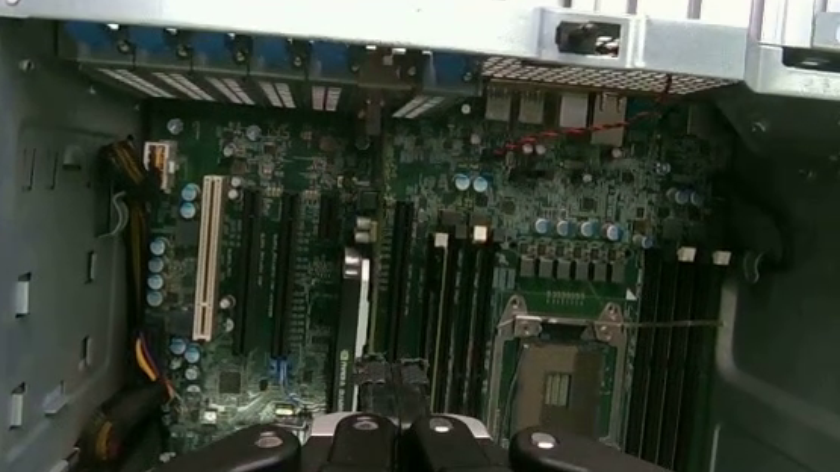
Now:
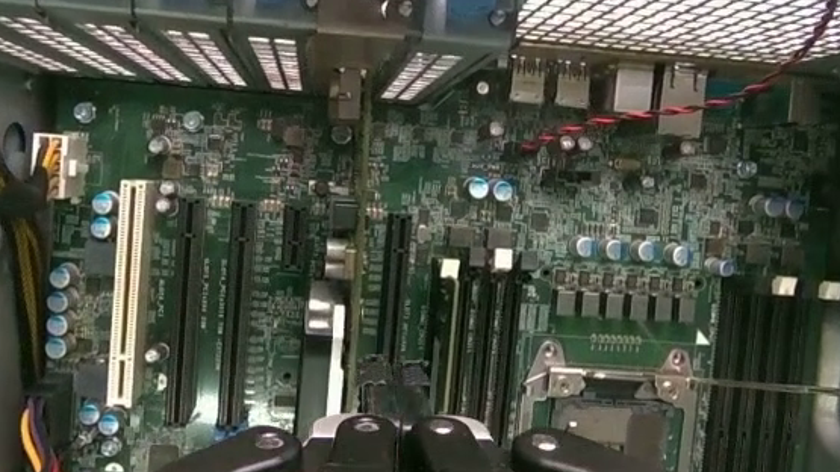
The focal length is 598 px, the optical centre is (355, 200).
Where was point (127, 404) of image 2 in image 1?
[207, 339]
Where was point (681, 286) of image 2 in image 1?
[615, 256]
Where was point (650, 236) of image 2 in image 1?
[590, 218]
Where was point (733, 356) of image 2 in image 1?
[652, 306]
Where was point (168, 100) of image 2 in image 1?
[236, 117]
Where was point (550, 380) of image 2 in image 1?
[515, 325]
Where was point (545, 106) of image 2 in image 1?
[512, 121]
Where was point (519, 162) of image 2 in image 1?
[493, 163]
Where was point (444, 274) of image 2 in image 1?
[437, 244]
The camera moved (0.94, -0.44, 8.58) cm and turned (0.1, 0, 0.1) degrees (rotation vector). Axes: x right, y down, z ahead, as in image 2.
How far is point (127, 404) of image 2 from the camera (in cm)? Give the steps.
Same point in image 1: (207, 339)
Lens distortion: small
With the camera's turn undone = (207, 339) rotated by (-0.1, 0, -0.1) degrees = (207, 340)
Shift in x = 207 - 127 = 80 px
Pixels from centre = 207 - 355 = -148 px
Depth = (focal length * move right - pixels from centre * move ahead) / shift = (598 * 0.94 - (-148) * 8.58) / 80 = (562.12 - (-1269.84)) / 80 = 1831.96 / 80 = 22.9 cm
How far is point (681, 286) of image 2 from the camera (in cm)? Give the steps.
Same point in image 1: (615, 256)
Lens distortion: small
With the camera's turn undone = (615, 256) rotated by (-0.1, 0, -0.1) degrees = (615, 257)
Shift in x = 615 - 681 = -66 px
Pixels from centre = 615 - 355 = 260 px
Depth = (focal length * move right - pixels from centre * move ahead) / shift = (598 * 0.94 - 260 * 8.58) / (-66) = (562.12 - 2230.8) / (-66) = -1668.68 / (-66) = 25.3 cm
